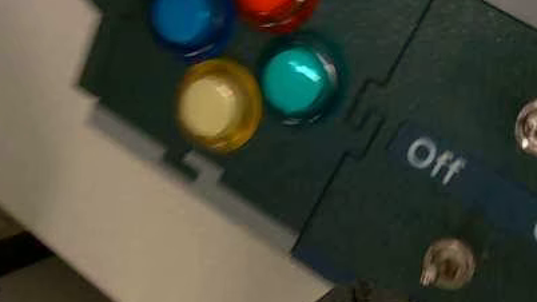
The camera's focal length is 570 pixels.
Does the right half of the photo contain more or less of the bottom switch than the left half?
=> more
If the goal is to get the bottom switch farther from the photo's vertical midline, should I tap its right or left side?
=> left
